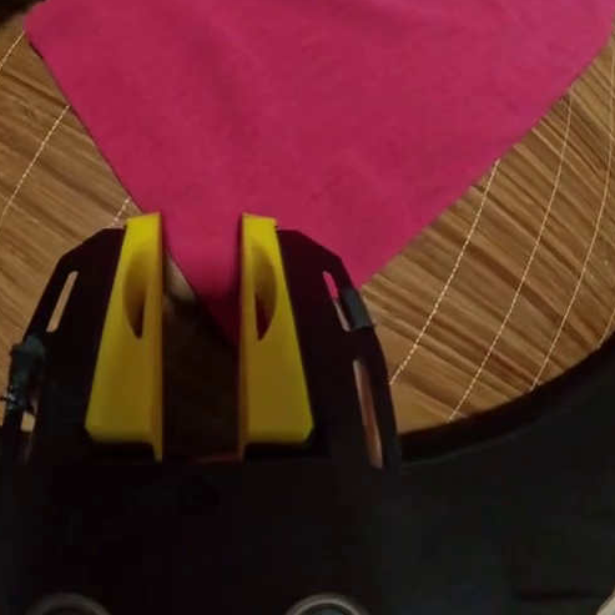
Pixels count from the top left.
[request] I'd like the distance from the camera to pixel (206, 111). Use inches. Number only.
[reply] 7.5
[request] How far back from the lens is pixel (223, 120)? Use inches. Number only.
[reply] 7.6
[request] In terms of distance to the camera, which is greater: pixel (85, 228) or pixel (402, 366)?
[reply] pixel (402, 366)
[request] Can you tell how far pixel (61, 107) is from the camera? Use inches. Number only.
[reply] 6.7
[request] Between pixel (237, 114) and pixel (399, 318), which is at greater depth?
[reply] pixel (399, 318)
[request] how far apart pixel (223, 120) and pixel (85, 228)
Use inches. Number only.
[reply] 4.6
